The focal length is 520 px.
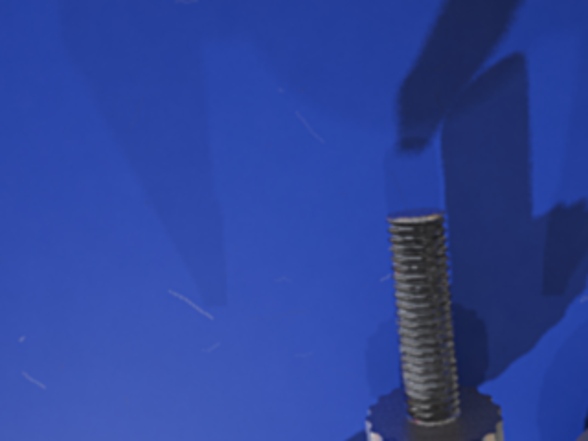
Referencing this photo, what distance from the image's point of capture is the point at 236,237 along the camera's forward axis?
158 mm

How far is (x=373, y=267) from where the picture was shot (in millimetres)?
156

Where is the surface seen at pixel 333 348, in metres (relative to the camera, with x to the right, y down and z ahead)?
(0.013, 0.040, 0.161)

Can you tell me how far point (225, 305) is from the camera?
0.529ft

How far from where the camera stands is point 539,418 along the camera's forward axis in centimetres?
15.9

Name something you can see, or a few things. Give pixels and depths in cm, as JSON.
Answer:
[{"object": "bolt", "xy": [430, 412], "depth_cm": 13.4}]

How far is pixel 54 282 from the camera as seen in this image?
16.4 centimetres

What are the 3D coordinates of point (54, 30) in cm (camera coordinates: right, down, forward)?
(-6.5, -5.1, 15.3)

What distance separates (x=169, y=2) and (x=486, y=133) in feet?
0.311

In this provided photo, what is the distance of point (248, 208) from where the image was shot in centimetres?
15.6

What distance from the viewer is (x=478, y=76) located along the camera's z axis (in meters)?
0.145

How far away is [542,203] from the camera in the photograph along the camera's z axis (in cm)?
14.9
